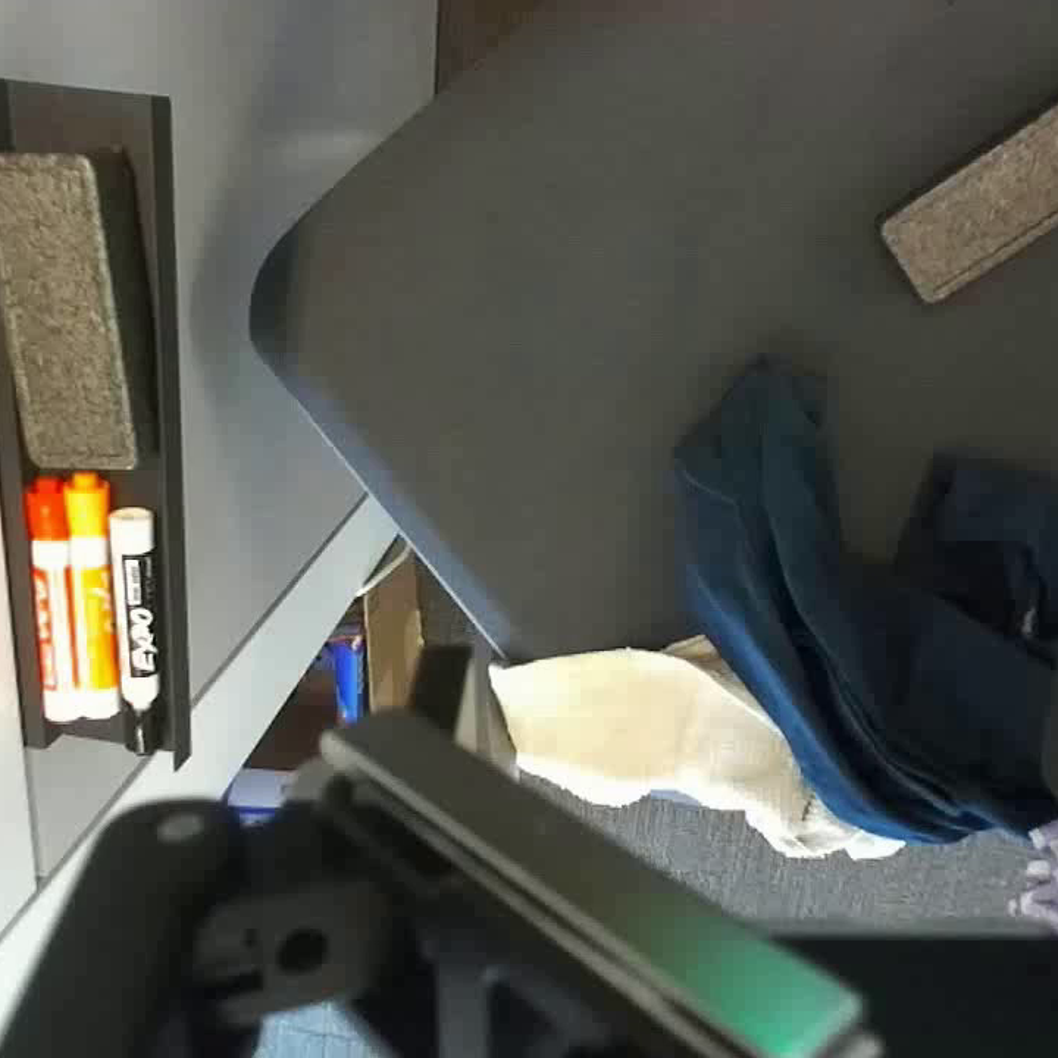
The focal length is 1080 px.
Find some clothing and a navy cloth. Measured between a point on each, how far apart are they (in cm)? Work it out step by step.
Clothing: pixel (638, 722), depth ~ 65.7 cm
Navy cloth: pixel (886, 656), depth ~ 59.5 cm
Gap in the image plane ~ 14.1 cm
Depth gap = 65.7 - 59.5 = 6.2 cm
Total distance = sqrt(gap in the image plane**2 + depth gap**2) = sqrt(14.1**2 + 6.2**2) = 15.4 cm
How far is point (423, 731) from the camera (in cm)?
11.8
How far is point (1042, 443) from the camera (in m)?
0.560
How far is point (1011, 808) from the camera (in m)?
0.568
